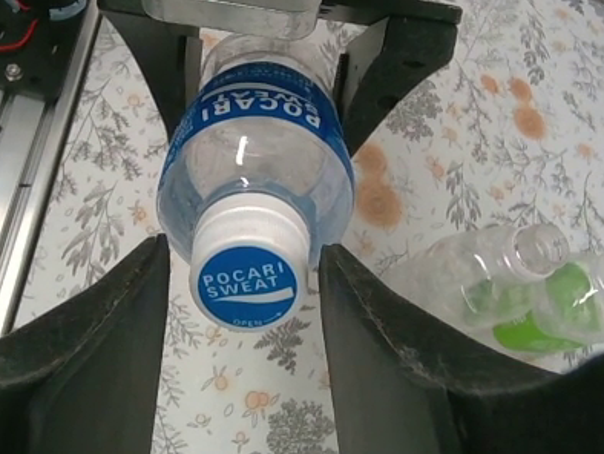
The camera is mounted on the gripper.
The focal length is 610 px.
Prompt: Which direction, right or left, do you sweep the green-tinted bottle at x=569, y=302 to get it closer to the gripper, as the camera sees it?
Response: Left

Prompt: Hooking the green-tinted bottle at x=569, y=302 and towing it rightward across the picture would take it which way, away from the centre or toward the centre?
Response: Away from the centre

